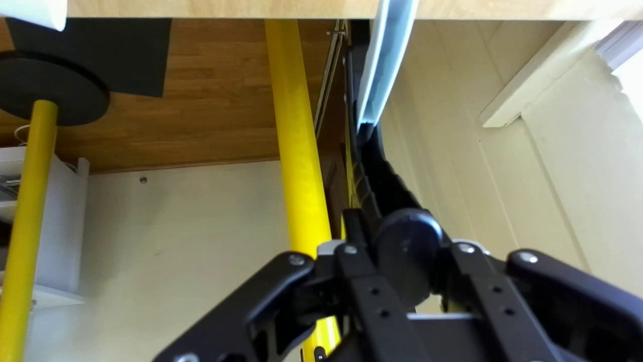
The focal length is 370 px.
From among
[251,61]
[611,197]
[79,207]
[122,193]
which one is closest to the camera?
[611,197]

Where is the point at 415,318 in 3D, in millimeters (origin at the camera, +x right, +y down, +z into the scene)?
(23, 34, 93)

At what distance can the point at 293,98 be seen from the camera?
2.124 ft

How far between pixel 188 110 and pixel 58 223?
0.649m

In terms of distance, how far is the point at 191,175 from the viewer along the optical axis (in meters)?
1.875

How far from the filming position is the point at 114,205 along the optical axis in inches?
68.94

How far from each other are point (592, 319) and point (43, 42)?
1392 mm

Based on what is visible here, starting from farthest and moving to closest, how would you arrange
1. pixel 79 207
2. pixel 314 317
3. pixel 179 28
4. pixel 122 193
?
pixel 122 193
pixel 79 207
pixel 179 28
pixel 314 317

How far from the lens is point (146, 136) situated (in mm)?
1610

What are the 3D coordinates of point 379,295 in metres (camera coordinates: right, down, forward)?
(0.014, 0.029, 0.095)

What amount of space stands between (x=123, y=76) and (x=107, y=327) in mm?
1012

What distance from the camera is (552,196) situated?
417 mm

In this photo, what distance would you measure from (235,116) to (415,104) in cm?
101.4

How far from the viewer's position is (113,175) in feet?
5.960

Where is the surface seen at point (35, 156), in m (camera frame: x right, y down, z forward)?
(-0.895, -0.084, 1.144)

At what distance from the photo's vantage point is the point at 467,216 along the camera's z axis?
1.932 feet

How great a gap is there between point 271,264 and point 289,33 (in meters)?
0.677

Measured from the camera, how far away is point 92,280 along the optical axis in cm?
158.6

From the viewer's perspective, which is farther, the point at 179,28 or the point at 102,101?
the point at 102,101

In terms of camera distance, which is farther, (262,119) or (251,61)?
(262,119)

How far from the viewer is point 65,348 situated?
4.800ft

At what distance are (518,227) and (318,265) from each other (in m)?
0.444
